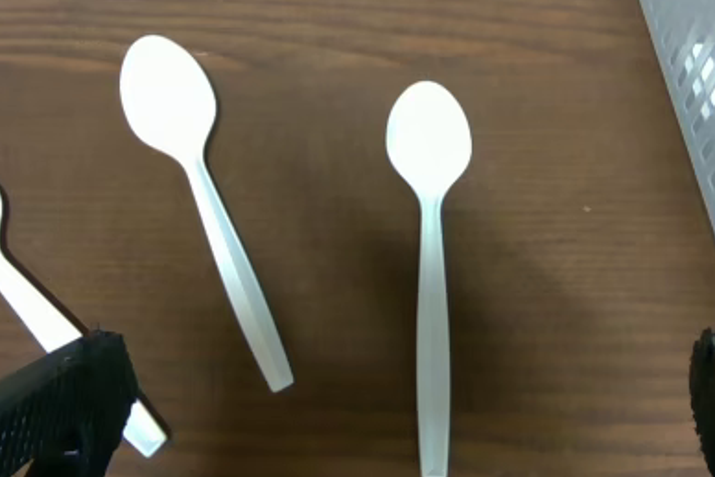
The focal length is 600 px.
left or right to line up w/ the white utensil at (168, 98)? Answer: The side of the gripper that the white utensil at (168, 98) is on is the left.
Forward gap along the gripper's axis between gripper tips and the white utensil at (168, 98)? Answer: Depth-wise, along the approach, the white utensil at (168, 98) lies in front of the fingers by 17.9 cm.
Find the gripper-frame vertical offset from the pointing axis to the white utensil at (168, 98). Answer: The up/down move of the end effector in its own frame that lines it up with the white utensil at (168, 98) is 2.2 cm down.
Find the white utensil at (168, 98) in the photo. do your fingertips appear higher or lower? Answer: In the photo, the fingertips appear lower than the white utensil at (168, 98).
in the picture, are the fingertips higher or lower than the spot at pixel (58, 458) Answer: In the picture, the fingertips appear higher than the spot at pixel (58, 458).
